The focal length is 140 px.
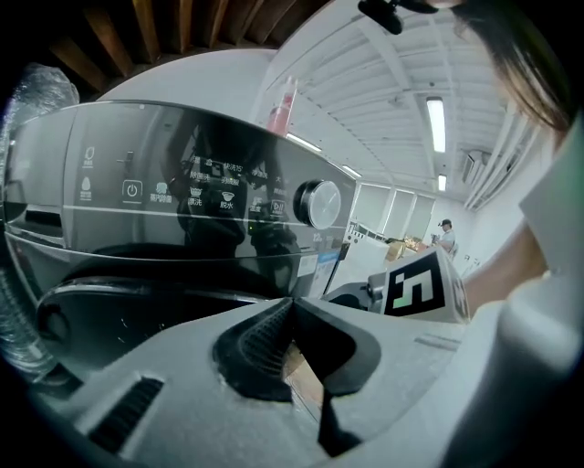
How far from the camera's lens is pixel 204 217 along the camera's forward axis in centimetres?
11.0

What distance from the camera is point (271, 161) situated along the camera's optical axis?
13.1 centimetres

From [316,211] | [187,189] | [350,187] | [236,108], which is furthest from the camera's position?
[236,108]

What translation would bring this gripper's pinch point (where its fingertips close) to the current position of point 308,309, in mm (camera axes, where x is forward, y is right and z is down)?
(-24, 4, 1)

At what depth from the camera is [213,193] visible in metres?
0.109

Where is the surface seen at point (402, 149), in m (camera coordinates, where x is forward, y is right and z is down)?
(2.412, 2.574, -1.878)

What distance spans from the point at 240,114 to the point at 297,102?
62.97 inches

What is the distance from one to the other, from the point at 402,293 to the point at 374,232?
551.6 cm

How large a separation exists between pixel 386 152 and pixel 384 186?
244.0 centimetres

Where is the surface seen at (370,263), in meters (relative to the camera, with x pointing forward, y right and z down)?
(2.907, 1.811, 0.774)

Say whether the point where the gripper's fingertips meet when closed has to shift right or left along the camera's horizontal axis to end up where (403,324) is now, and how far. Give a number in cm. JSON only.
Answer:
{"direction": "right", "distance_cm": 5.4}

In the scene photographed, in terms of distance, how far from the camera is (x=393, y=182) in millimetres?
4587

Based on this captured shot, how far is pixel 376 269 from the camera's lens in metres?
2.932

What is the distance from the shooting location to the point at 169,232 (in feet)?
0.316

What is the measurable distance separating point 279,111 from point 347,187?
0.204 metres

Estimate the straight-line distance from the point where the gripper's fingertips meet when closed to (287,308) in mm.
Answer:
19

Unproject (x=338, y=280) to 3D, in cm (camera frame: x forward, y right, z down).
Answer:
(222.7, 80.9, 85.6)

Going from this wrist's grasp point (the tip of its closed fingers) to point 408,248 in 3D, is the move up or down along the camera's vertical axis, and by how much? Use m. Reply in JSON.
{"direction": "down", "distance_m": 0.621}

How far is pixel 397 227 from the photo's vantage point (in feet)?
14.944

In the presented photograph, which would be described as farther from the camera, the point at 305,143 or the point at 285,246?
the point at 305,143

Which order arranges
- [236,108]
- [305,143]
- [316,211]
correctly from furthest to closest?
[305,143]
[236,108]
[316,211]

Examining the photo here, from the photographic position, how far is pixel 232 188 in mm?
117

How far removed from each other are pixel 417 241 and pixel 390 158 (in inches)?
127.96

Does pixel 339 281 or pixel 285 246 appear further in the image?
pixel 339 281

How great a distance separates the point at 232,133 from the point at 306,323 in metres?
0.163

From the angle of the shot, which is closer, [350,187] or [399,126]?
[350,187]

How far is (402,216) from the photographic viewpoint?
443.3 centimetres
